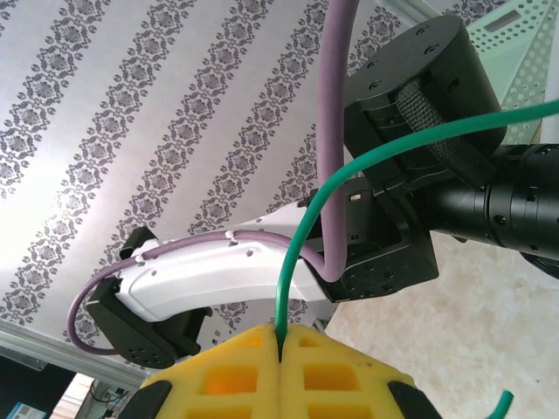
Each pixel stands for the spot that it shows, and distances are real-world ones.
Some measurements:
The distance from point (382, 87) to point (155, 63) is 26 inches.
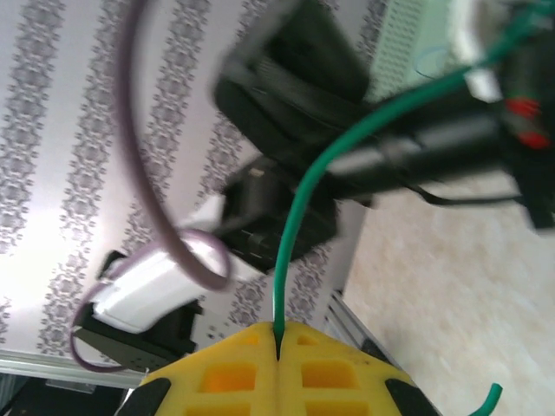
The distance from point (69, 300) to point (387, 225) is 28 inches.
